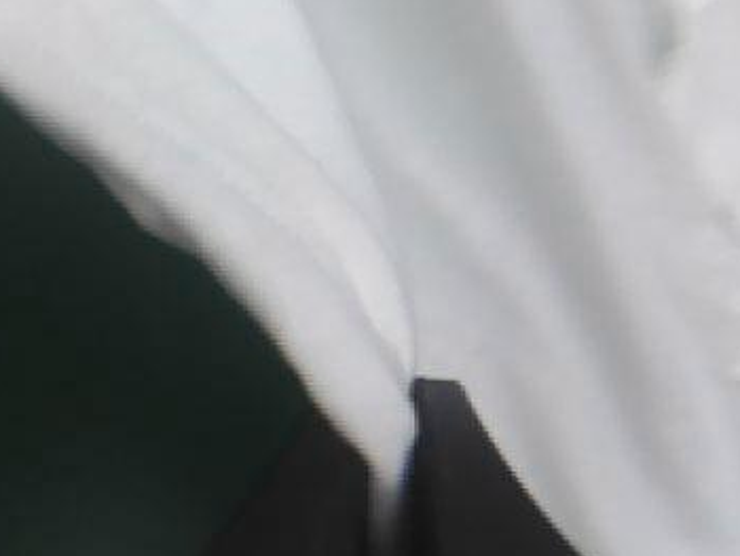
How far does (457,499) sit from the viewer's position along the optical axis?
93 millimetres

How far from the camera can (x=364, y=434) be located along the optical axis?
0.105 m

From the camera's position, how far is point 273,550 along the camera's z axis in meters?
0.085

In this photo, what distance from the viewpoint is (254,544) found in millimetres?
86

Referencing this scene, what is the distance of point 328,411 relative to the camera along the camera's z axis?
0.359ft

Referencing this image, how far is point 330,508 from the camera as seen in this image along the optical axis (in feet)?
0.300

